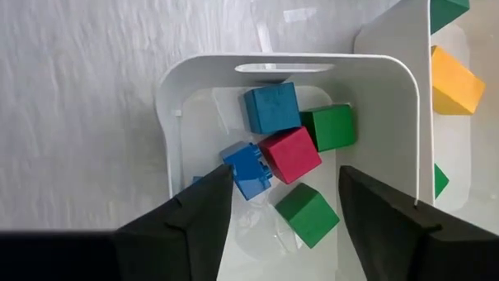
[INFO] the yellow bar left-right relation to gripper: Right.
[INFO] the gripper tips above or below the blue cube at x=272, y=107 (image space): Below.
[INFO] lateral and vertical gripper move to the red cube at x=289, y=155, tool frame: Right by 0.8 centimetres and down by 2.3 centimetres.
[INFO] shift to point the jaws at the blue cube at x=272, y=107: Left by 0.4 centimetres and up by 0.8 centimetres.
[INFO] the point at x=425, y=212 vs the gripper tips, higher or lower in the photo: Lower.
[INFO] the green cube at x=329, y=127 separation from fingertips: 9.2 centimetres.
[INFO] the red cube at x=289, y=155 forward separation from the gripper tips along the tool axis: 6.9 centimetres.
